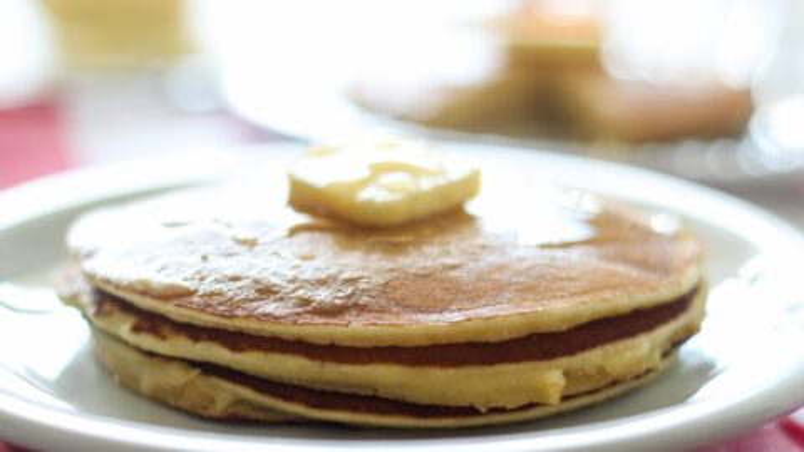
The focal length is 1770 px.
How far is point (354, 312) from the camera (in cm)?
33.7
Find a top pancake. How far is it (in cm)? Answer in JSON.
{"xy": [381, 268], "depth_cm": 35.2}
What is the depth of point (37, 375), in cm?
35.8
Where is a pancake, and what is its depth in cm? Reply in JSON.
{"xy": [386, 305], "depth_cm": 33.9}
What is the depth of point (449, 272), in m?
0.353
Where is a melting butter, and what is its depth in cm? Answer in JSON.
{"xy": [381, 181], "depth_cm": 37.4}
